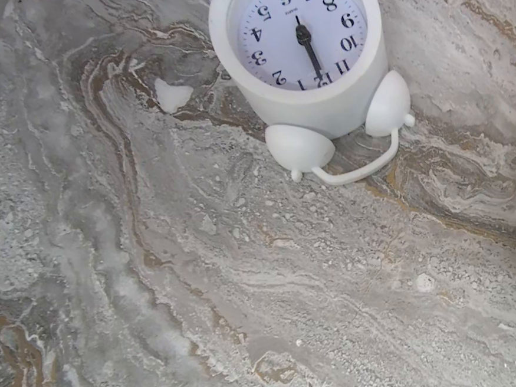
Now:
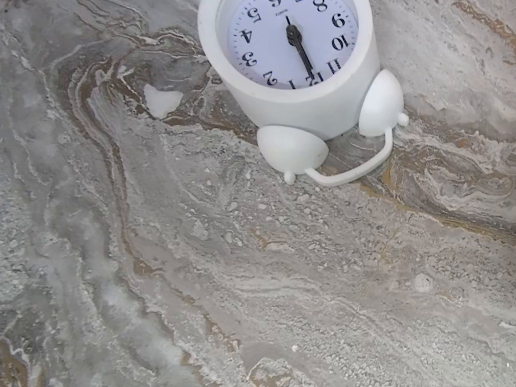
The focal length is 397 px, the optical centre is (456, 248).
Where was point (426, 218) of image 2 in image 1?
[430, 219]
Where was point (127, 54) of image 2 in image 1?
[138, 47]
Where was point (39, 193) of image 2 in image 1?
[53, 184]
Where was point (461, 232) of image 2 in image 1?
[463, 234]
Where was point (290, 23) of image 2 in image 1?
[299, 23]
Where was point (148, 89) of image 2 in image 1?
[159, 83]
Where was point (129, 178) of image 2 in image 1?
[140, 171]
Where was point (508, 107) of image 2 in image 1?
[514, 110]
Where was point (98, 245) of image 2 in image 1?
[109, 237]
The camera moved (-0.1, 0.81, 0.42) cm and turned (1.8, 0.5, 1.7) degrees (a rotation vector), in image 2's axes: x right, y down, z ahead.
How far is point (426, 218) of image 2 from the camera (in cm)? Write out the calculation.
In image 1: (430, 219)
Lens distortion: small
Corrected for the turn = (430, 219) rotated by (-1.8, -0.5, -1.7) degrees = (426, 232)
Parallax in y = 232 - 218 = 14 px
Pixels from centre = 232 - 248 = -16 px
Depth = (focal length * move down - pixels from centre * move ahead) / parallax = (397 * 0.81 - (-16) * 0.42) / 14 = (321.57 - (-6.72)) / 14 = 328.29 / 14 = 23.4 cm
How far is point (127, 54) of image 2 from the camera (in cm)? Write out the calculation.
In image 1: (138, 47)
Lens distortion: small, but non-square pixels can throw off triangulation
Depth ~ 23.0 cm
